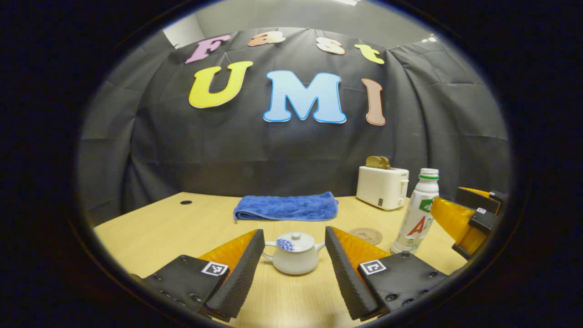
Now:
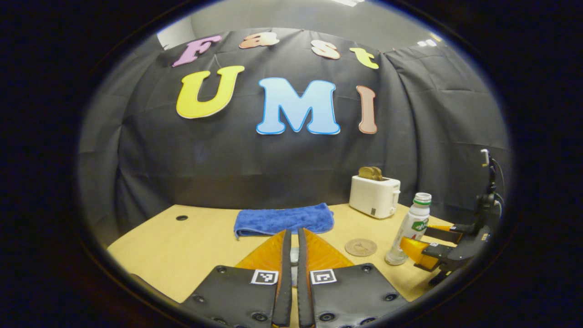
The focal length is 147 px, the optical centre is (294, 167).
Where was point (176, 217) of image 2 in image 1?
[180, 202]
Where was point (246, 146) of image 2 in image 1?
[253, 134]
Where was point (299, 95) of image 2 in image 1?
[305, 86]
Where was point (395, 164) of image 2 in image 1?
[405, 157]
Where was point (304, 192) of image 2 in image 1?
[310, 181]
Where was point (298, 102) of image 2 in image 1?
[304, 92]
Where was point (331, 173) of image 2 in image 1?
[338, 163]
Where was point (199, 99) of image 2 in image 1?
[210, 91]
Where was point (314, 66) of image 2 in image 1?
[320, 61]
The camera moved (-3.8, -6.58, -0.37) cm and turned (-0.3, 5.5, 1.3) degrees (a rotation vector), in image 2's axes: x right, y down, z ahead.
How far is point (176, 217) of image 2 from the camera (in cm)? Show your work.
Match in image 1: (180, 202)
Lens distortion: too large to triangulate
Estimated depth ≈ 45.7 cm
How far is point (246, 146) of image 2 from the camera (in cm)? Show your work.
Match in image 1: (253, 134)
Lens distortion: too large to triangulate
Estimated depth ≈ 62.2 cm
